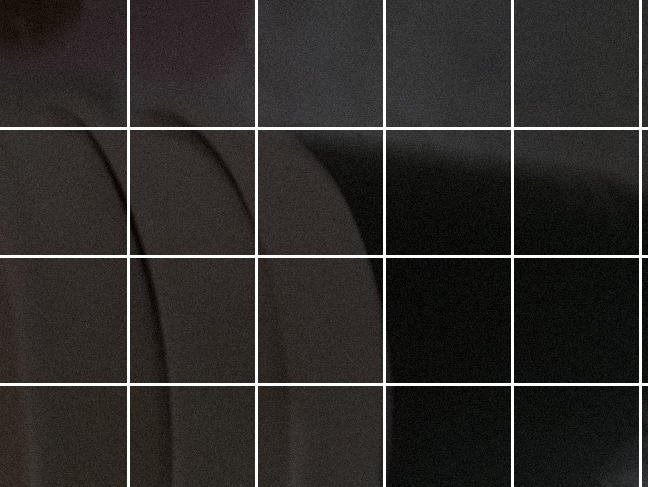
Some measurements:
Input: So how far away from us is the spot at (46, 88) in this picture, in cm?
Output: Roughly 50.6 centimeters.
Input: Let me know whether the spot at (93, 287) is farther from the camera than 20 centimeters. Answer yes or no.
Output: No.
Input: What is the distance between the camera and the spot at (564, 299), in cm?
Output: Roughly 15.0 centimeters.
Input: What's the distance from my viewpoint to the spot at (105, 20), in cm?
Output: Roughly 33.3 centimeters.
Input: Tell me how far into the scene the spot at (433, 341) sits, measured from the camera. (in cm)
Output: Roughly 13.3 centimeters.
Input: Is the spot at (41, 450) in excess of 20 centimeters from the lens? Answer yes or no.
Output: No.
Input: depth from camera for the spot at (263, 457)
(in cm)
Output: Roughly 11.7 centimeters.
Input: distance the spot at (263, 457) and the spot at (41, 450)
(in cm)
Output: Roughly 3.1 centimeters.
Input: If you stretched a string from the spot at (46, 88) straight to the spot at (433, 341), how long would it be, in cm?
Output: Roughly 42.2 centimeters.
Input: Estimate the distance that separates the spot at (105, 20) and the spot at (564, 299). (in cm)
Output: Roughly 23.4 centimeters.
